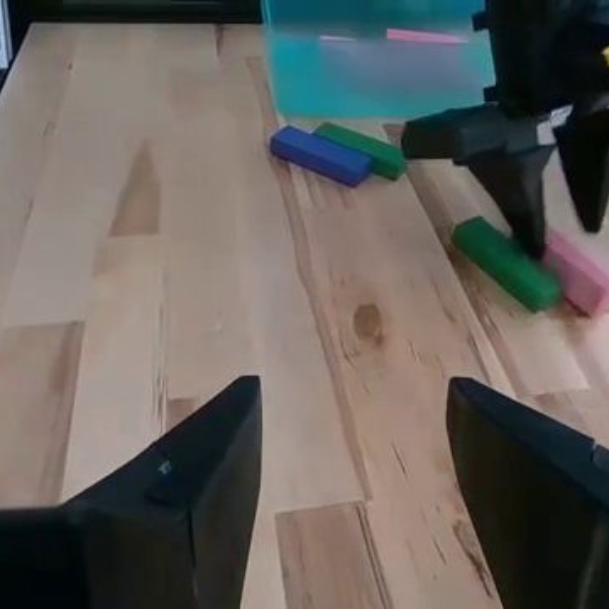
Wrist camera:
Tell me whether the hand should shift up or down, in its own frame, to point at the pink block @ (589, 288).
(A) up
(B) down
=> (B) down
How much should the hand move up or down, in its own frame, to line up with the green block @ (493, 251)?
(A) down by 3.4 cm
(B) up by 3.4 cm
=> (A) down by 3.4 cm
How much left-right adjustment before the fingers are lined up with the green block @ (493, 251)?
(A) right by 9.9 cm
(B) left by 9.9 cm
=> (A) right by 9.9 cm
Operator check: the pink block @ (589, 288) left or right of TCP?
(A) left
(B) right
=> (B) right
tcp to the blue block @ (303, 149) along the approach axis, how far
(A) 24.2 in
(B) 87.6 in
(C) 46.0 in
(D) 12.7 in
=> (D) 12.7 in
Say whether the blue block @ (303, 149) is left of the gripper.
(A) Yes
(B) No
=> (A) Yes
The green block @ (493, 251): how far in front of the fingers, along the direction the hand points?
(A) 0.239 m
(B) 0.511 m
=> (A) 0.239 m
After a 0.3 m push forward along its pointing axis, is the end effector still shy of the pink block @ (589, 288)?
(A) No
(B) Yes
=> (A) No
